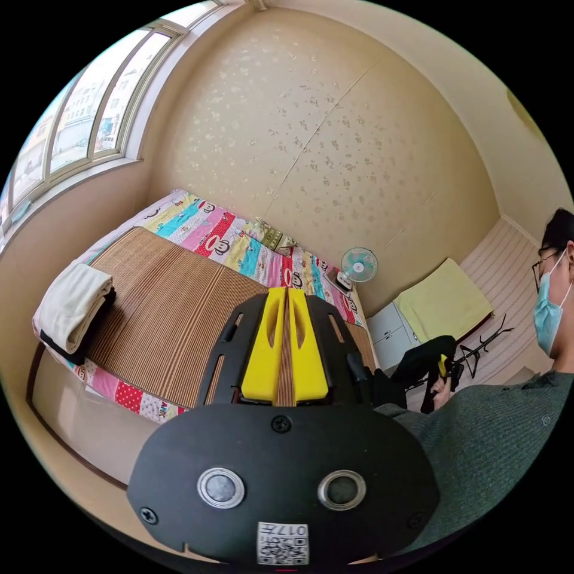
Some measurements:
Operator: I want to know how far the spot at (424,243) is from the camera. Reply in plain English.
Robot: Roughly 1.62 metres from the viewpoint.
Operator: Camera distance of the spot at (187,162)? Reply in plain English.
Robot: Close to 1.14 metres.
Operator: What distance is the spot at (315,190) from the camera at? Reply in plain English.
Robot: The spot at (315,190) sits about 1.36 metres away.
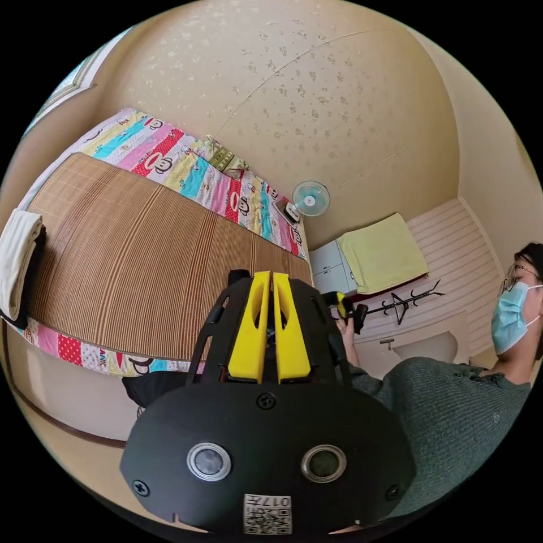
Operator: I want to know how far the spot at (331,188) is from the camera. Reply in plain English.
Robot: Roughly 1.57 metres from the viewpoint.
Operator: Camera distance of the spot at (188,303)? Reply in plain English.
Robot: Close to 0.60 metres.
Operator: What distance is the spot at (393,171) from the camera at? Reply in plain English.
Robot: The spot at (393,171) sits about 1.27 metres away.
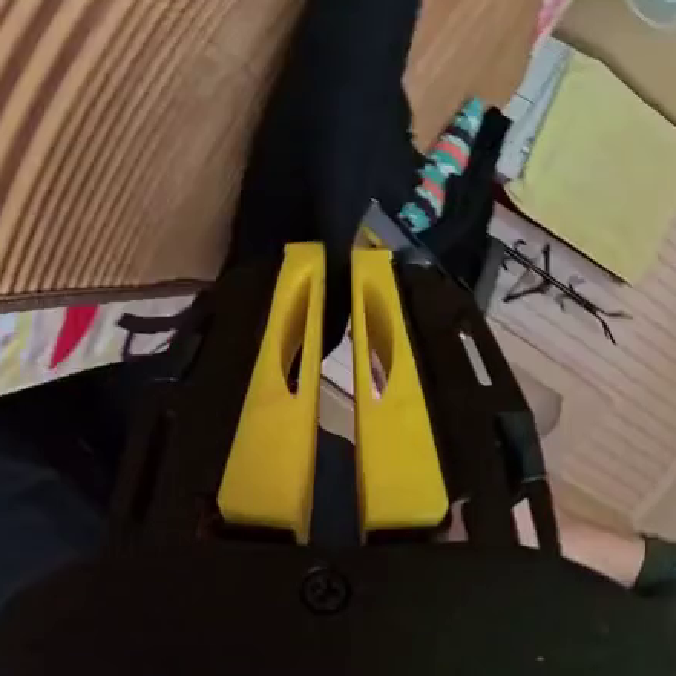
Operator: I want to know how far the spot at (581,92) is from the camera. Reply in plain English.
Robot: Roughly 1.84 metres from the viewpoint.
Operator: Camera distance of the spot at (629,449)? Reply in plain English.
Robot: Close to 2.58 metres.
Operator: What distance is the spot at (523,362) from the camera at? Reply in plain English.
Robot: The spot at (523,362) sits about 2.55 metres away.
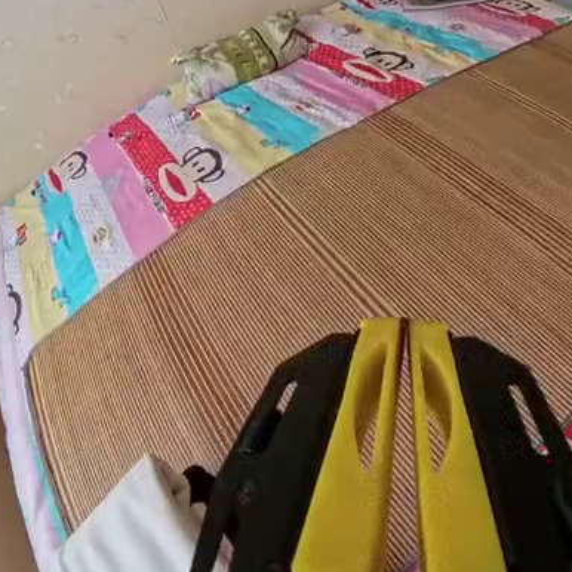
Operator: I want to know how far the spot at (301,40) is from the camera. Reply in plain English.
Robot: Roughly 1.36 metres from the viewpoint.
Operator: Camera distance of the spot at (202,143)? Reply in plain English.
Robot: Close to 1.19 metres.
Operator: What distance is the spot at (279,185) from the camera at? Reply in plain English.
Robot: The spot at (279,185) sits about 0.97 metres away.
